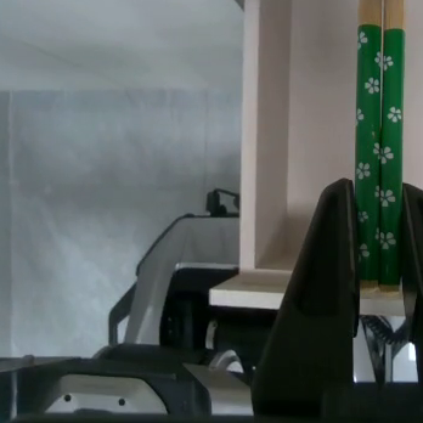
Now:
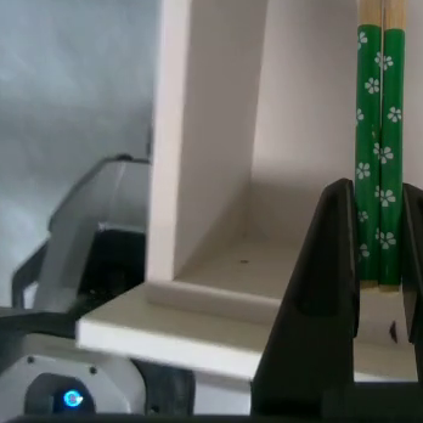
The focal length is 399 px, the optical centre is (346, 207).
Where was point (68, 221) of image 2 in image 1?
[153, 264]
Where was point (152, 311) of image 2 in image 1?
[248, 285]
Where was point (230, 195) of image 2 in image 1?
[277, 225]
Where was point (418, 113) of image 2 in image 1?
hidden
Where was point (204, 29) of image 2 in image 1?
[261, 132]
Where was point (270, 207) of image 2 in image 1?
[301, 232]
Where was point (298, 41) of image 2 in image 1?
[309, 127]
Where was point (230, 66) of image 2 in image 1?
[272, 148]
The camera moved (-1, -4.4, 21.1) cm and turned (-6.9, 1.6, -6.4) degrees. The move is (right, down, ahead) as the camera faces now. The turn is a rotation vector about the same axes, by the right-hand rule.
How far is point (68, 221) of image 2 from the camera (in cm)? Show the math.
In image 1: (153, 264)
Lens distortion: small
Corrected for the turn = (153, 264) rotated by (6.9, -1.6, 6.4) degrees = (138, 194)
Parallax in x = 138 - 68 = 70 px
Pixels from centre = 138 - 346 = -208 px
Depth = (focal length * move right - pixels from centre * move ahead) / parallax = (399 * (-1) - (-208) * 21.1) / 70 = (-399 - (-4388.8)) / 70 = 3989.8 / 70 = 57.0 cm
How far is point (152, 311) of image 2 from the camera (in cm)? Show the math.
In image 1: (248, 285)
Lens distortion: small
Corrected for the turn = (248, 285) rotated by (6.9, -1.6, 6.4) degrees = (232, 225)
Parallax in y = 225 - 311 = -86 px
Pixels from centre = 225 - 207 = 18 px
Depth = (focal length * move down - pixels from centre * move ahead) / parallax = (399 * (-4.4) - 18 * 21.1) / (-86) = (-1755.6 - 379.8) / (-86) = -2135.4 / (-86) = 24.8 cm
